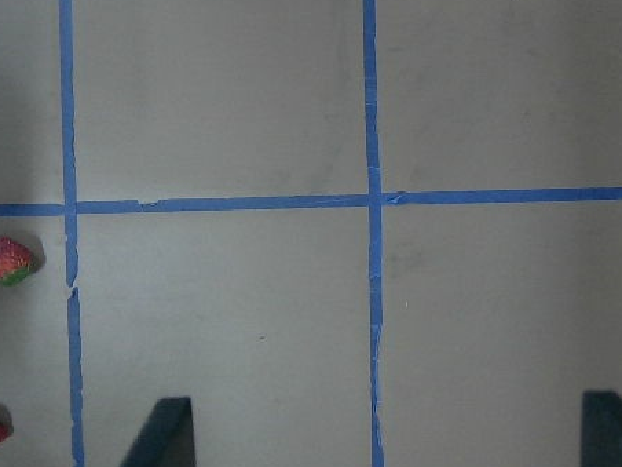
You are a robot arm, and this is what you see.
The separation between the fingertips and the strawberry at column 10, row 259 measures 0.41 metres.
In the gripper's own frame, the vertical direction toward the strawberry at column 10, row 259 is down.
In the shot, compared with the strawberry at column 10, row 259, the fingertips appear lower.
